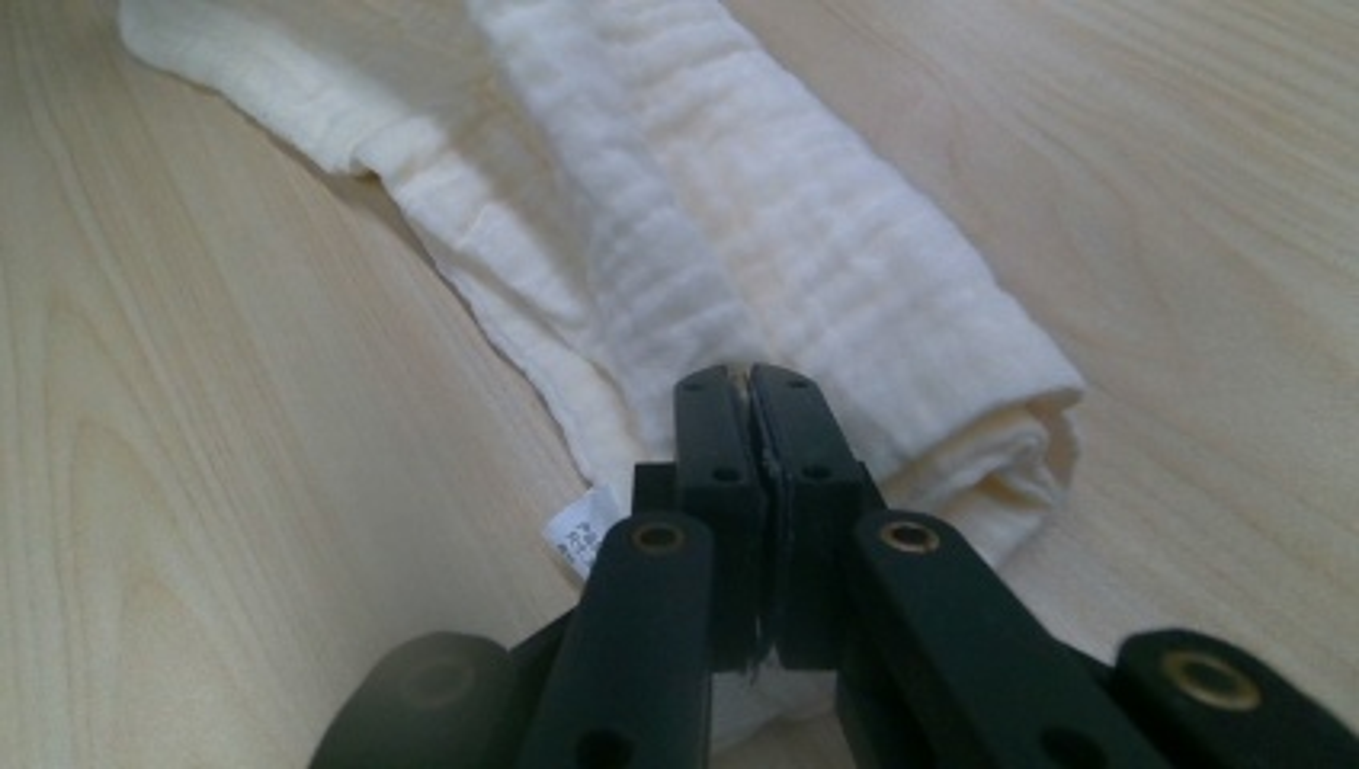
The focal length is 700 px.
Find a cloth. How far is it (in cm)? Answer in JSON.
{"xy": [668, 225], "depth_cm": 12.2}
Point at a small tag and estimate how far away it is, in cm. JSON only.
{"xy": [578, 527], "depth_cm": 11.4}
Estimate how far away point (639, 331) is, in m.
0.114
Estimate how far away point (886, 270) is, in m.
0.106
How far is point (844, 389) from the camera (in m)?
0.099
